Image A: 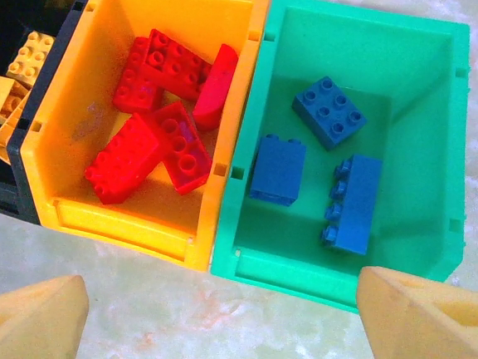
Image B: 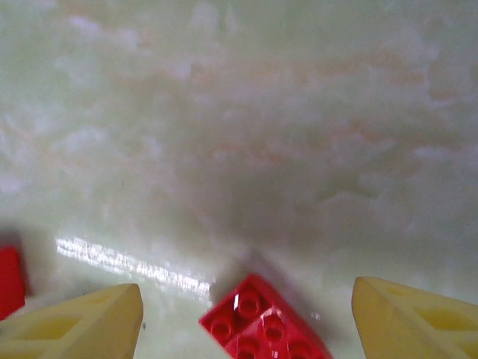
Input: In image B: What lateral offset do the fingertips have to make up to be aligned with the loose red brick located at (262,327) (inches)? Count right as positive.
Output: 0.3
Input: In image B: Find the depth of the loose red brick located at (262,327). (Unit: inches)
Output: 5.1
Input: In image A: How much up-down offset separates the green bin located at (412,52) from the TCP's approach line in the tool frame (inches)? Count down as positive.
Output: -1.9
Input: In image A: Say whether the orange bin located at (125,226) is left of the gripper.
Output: yes
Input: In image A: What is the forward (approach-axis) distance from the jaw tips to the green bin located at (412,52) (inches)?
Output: 5.9
